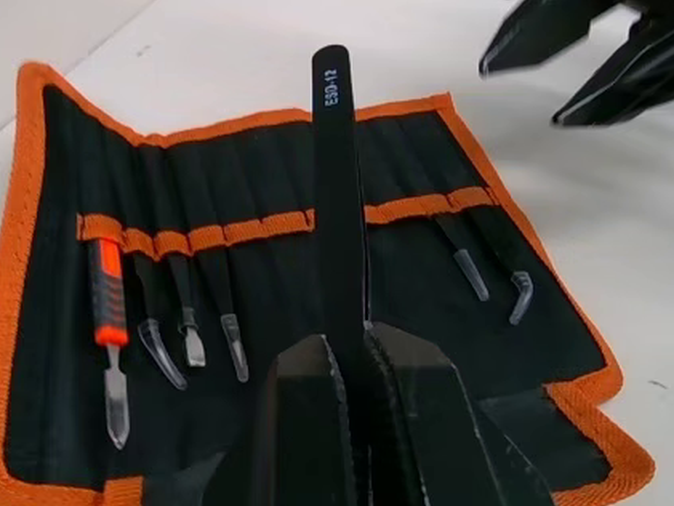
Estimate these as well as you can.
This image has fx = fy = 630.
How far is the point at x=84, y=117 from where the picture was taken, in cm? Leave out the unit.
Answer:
25.6
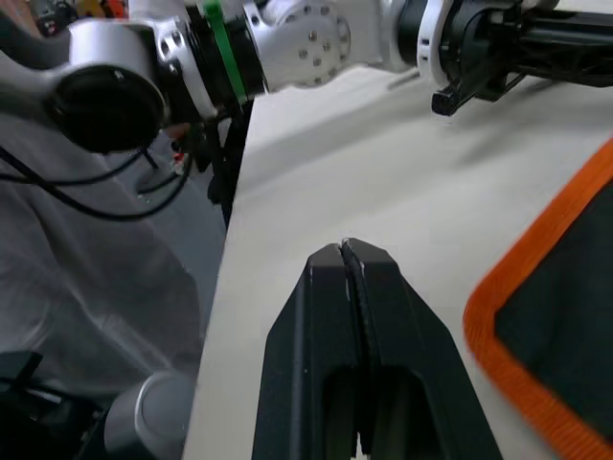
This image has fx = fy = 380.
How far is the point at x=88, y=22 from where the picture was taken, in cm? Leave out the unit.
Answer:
23.3
